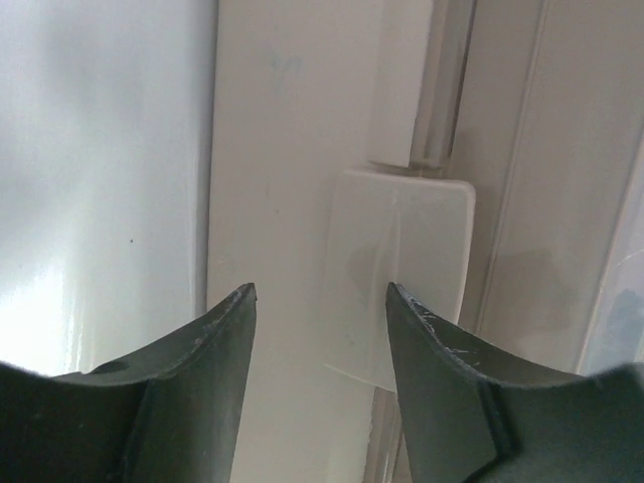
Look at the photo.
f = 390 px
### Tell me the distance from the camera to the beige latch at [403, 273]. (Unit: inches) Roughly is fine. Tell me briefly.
Roughly 6 inches.

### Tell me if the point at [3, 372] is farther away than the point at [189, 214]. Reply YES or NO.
NO

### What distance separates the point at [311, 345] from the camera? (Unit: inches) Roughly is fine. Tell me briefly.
Somewhere near 7 inches.

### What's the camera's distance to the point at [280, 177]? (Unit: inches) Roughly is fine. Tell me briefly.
Its depth is about 7 inches.

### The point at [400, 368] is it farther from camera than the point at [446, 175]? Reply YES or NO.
NO

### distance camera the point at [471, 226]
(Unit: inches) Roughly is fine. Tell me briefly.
The point at [471, 226] sits about 6 inches away.

